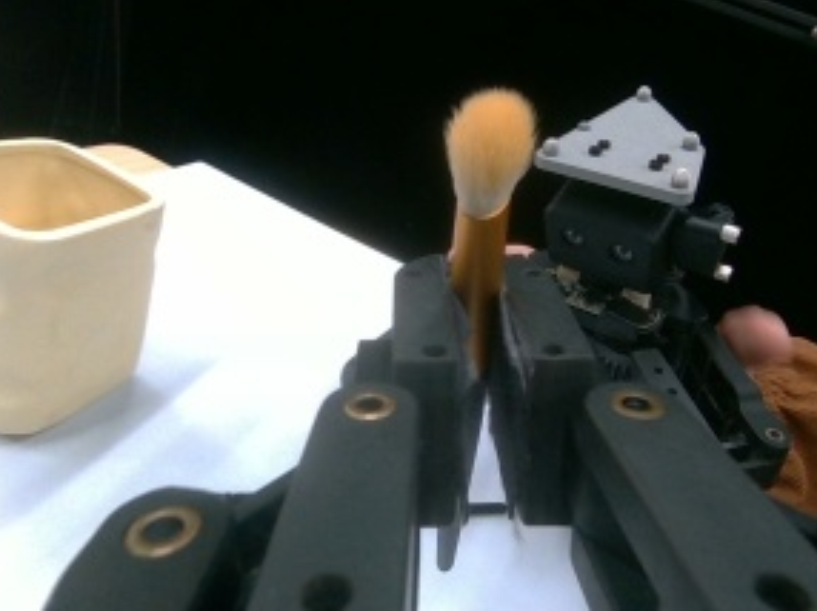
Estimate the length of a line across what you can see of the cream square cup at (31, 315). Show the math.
Actual size ≈ 13.5 cm
Endpoints: (24, 140), (37, 428)
Size in the image = √((37 - 24)² + (428 - 140)²) = 288 px
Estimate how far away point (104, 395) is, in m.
0.314
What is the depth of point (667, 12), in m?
0.957
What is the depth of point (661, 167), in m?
0.205
